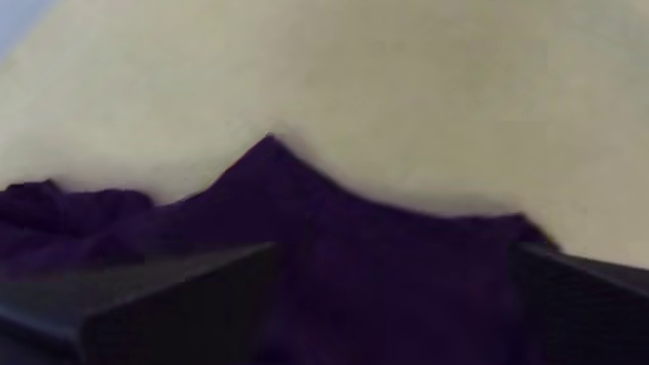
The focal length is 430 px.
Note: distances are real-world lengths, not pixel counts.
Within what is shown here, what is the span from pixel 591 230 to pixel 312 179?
0.174 meters

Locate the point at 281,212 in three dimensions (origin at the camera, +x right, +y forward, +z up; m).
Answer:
(-0.024, 0.239, -0.016)

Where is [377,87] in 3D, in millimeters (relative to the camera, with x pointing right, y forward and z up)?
(33, 268, 60)

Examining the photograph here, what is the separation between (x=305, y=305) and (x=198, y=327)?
157mm

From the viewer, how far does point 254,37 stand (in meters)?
0.287

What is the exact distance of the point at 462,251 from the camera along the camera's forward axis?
0.230 meters

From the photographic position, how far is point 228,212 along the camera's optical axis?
0.770 feet

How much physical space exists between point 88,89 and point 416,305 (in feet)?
0.890

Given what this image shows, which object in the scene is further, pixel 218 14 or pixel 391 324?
pixel 218 14

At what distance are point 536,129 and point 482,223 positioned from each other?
0.076 m

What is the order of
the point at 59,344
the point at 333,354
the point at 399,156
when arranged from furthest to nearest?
the point at 399,156, the point at 333,354, the point at 59,344

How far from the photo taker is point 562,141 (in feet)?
0.814

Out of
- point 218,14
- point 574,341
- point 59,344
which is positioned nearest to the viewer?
point 59,344

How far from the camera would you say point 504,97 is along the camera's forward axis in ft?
0.852

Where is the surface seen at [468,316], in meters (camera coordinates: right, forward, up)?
(0.076, 0.221, -0.075)

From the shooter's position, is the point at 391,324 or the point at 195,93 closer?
the point at 391,324

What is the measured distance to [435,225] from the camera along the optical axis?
0.234 metres

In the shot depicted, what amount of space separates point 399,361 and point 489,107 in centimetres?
16.5

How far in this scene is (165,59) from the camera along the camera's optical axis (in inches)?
11.36

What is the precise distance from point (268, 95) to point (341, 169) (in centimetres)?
6.9

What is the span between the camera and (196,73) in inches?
11.12

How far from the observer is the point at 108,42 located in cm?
29.9
